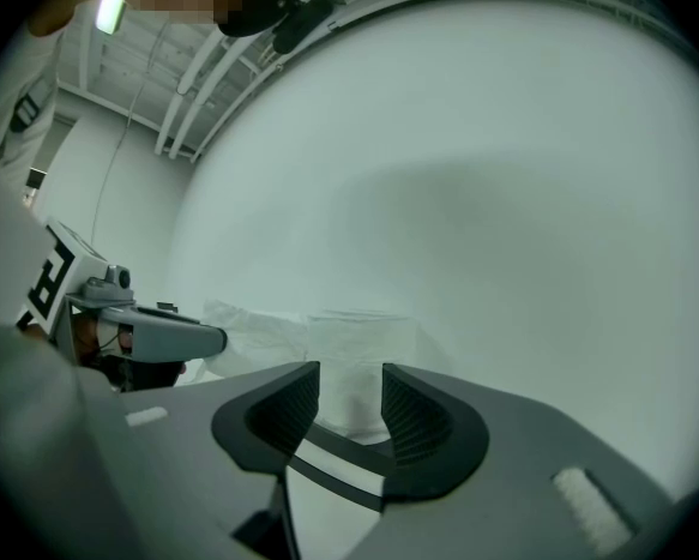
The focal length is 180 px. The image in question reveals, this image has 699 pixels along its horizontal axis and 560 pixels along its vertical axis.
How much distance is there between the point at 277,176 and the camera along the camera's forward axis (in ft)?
1.206

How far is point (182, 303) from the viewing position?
63.9cm

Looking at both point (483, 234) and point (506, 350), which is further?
point (483, 234)

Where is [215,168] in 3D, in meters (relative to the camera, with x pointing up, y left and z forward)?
(0.634, 0.772, 0.795)

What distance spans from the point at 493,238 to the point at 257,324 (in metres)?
0.240

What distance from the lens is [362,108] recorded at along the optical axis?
277mm

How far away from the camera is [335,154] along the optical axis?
28.5cm

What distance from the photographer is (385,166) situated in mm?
229

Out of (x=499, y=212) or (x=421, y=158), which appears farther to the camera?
(x=421, y=158)

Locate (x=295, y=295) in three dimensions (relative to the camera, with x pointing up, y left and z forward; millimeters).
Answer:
(-24, 83, 272)

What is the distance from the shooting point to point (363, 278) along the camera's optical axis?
0.719ft

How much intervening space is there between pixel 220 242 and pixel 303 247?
0.383 metres

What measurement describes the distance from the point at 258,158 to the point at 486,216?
0.607 meters

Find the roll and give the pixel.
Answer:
[355, 355]

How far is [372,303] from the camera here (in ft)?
0.685

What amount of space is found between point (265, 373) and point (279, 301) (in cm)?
22.4

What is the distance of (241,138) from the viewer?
2.158 feet
